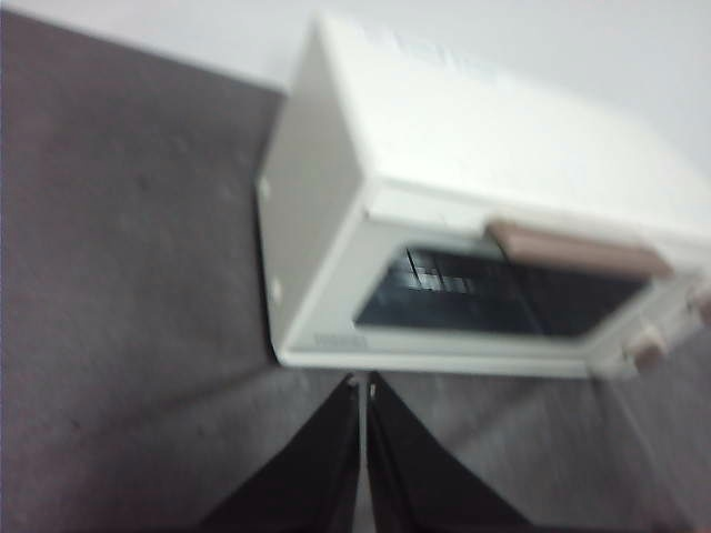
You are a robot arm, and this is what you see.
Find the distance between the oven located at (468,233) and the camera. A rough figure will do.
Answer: About 30 cm.
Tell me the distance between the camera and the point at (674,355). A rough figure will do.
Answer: About 63 cm.
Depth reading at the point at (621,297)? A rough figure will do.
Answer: About 41 cm.
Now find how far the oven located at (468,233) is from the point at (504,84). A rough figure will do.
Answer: About 18 cm.
